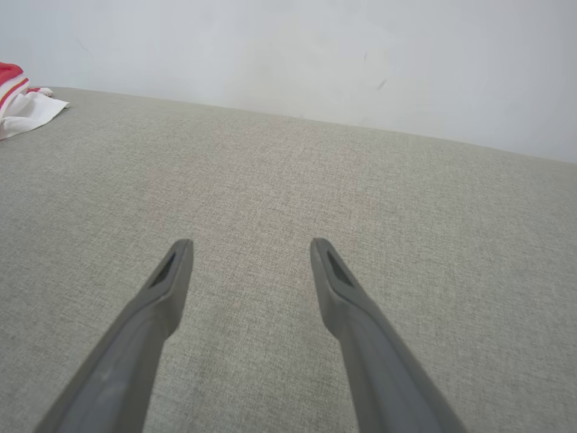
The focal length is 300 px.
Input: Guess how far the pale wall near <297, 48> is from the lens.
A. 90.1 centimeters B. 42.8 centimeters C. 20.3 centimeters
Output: B. 42.8 centimeters
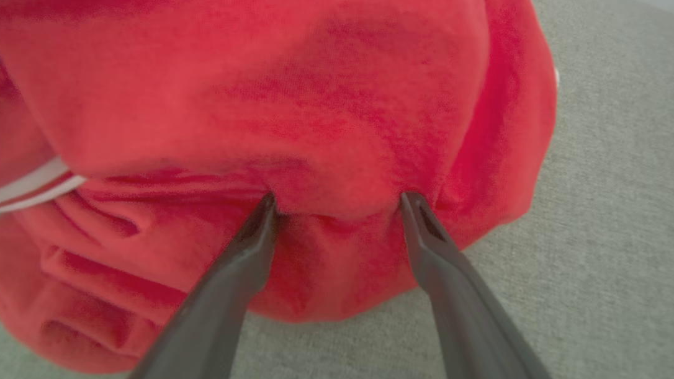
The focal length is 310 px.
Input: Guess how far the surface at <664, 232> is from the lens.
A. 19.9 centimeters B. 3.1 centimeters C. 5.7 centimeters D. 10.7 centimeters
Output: D. 10.7 centimeters
